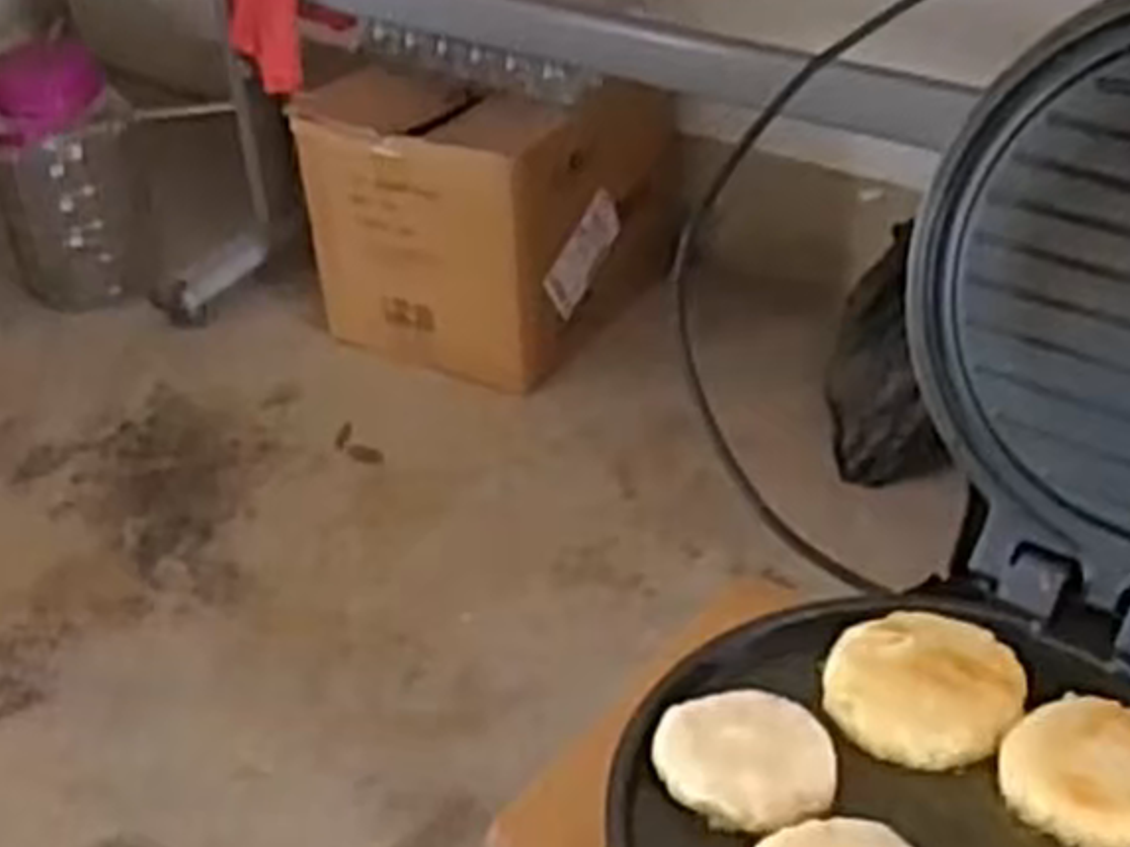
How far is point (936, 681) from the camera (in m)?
0.65
